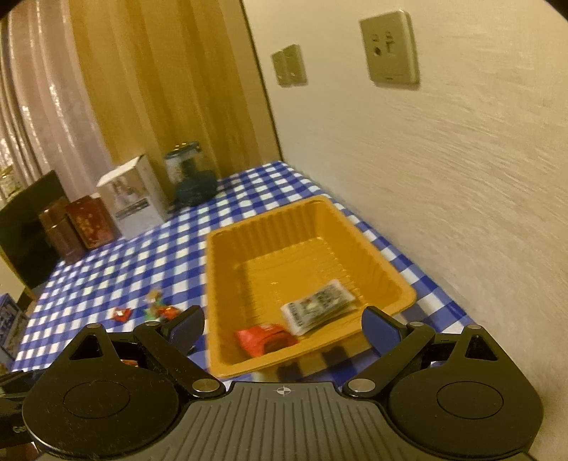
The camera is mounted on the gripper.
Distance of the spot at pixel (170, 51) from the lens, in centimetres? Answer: 55.6
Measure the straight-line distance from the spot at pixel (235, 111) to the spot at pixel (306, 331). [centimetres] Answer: 68.0
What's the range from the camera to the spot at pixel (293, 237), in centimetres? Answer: 46.2
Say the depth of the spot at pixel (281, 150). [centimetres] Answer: 83.4
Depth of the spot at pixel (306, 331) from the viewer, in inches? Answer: 12.0
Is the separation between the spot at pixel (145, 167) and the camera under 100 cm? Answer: yes
